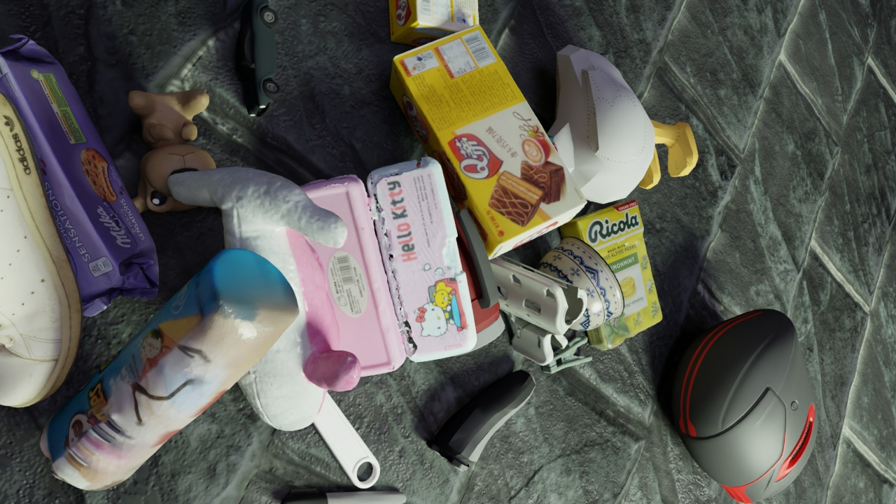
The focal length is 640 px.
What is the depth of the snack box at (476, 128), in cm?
68.3
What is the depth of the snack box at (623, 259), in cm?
86.3
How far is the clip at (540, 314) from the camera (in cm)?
74.4
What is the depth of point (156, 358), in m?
0.43
